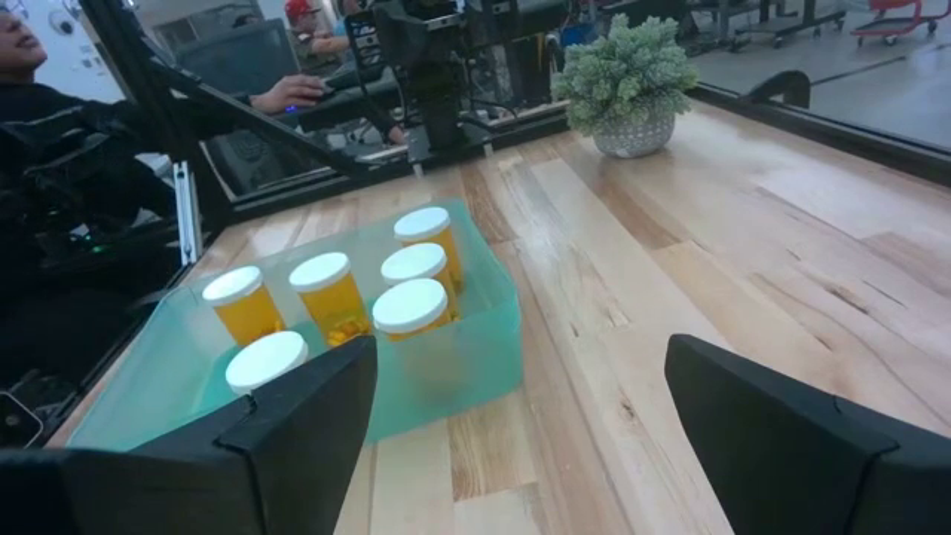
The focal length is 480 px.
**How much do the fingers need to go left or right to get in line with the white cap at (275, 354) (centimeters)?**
It comes to 12.3cm left.

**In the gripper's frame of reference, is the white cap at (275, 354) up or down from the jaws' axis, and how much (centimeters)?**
Move 8.1cm down.

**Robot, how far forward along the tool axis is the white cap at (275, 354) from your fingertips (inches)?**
Looks like 5.4in.

